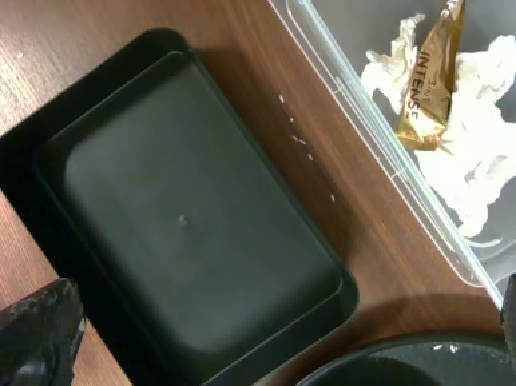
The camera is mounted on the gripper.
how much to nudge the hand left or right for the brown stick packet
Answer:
right 96 mm
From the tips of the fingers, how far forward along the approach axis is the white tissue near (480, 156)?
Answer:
about 231 mm
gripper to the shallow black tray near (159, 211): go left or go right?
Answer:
left
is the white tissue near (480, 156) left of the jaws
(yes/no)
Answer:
no
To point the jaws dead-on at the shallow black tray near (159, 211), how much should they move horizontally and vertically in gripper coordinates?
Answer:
left 117 mm, down 141 mm
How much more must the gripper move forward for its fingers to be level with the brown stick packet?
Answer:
about 237 mm
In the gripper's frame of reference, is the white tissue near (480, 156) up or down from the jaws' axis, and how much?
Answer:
down 85 mm
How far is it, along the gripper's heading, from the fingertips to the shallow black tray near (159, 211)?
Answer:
about 237 mm
